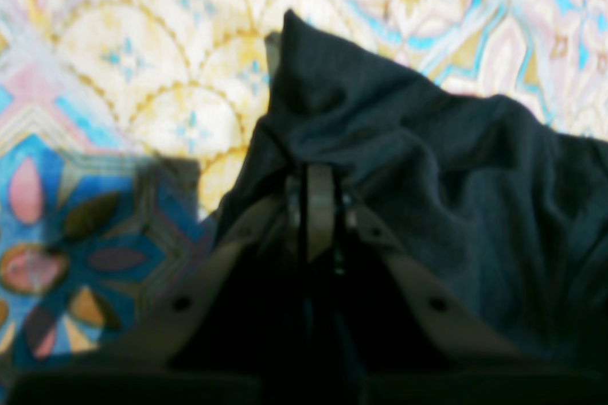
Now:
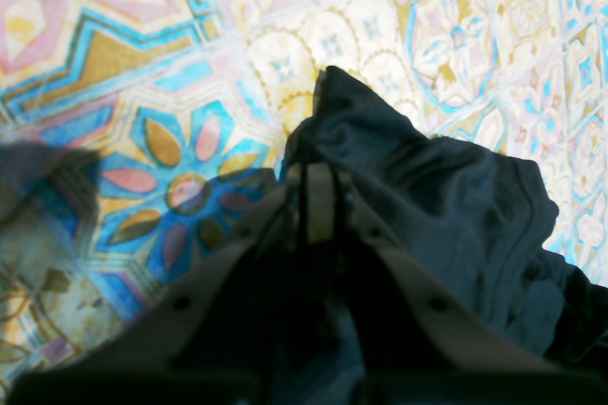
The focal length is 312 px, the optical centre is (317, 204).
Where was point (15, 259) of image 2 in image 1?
out of view
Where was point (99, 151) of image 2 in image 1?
out of view
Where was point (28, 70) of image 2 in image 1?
out of view
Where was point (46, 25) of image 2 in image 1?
out of view
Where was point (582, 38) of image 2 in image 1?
out of view
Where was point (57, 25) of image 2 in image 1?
out of view
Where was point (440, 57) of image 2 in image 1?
out of view
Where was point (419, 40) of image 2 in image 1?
out of view
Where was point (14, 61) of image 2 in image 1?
out of view
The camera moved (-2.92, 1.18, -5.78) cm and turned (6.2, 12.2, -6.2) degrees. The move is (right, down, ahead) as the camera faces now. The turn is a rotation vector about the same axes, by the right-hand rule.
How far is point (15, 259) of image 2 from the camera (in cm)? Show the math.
In image 1: out of view, so can't triangulate
Estimated depth ≈ 9.9 cm
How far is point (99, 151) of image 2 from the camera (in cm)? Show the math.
In image 1: out of view, so can't triangulate
Estimated depth ≈ 10.6 cm
